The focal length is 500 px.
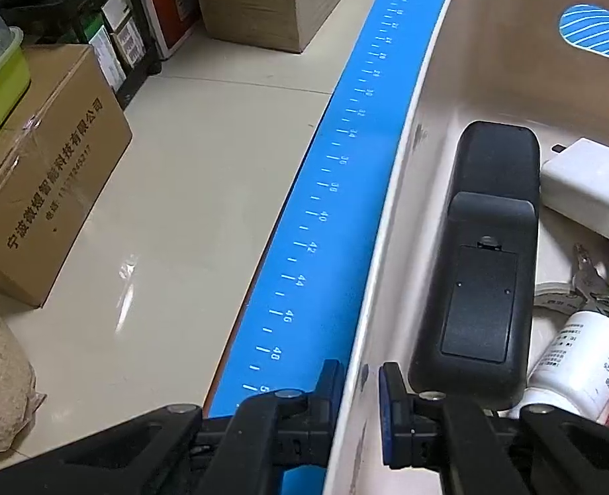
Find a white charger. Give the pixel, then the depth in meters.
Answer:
(598, 186), 0.214 meters

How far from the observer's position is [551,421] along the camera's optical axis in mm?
80

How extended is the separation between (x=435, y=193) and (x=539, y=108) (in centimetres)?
10.3

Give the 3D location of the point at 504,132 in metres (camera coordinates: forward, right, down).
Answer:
(0.263, 0.114, -0.067)

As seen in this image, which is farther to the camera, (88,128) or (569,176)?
(88,128)

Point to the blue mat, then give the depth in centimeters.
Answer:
(337, 166), 28.6 centimeters

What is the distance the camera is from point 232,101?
96.8cm

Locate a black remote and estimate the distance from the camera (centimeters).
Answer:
(486, 259), 20.5 centimeters

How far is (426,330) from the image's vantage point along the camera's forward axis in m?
0.193

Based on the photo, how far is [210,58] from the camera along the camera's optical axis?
3.407ft

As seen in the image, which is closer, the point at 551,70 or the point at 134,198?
the point at 551,70

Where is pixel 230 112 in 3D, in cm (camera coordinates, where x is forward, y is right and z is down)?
(95.0, -15.1, -26.5)

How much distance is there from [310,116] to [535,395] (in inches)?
32.14

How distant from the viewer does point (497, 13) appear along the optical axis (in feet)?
0.781

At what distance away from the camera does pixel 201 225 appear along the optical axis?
2.723ft

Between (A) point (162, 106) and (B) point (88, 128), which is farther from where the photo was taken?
(A) point (162, 106)

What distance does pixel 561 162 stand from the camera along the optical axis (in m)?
0.236

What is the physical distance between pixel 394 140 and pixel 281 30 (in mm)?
802

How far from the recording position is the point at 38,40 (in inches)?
30.96

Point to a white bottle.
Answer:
(582, 365)

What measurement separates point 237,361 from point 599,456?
0.613ft
